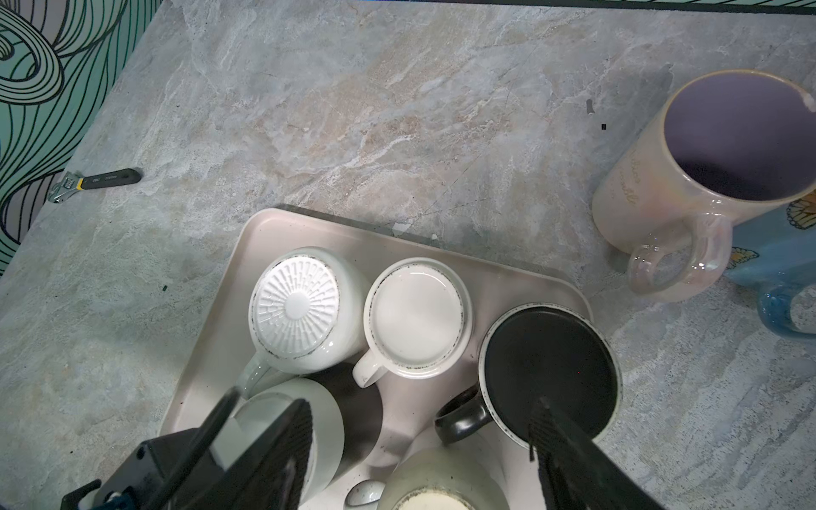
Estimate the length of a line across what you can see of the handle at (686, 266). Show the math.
True size ≈ 4.8 cm
Edge pixels: (667, 225), (698, 292)
Size in pixels = √((698 - 667)² + (292 - 225)²) = 74 px
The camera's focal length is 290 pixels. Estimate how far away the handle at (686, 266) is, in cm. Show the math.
Distance = focal length × true size / size in pixels = 290 × 4.8 / 74 = 18.8 cm
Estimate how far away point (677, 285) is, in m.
0.185
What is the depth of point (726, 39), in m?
0.308
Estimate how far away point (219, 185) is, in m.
0.381
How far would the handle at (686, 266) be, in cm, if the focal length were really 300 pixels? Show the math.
Distance = focal length × true size / size in pixels = 300 × 4.8 / 74 = 19.5 cm
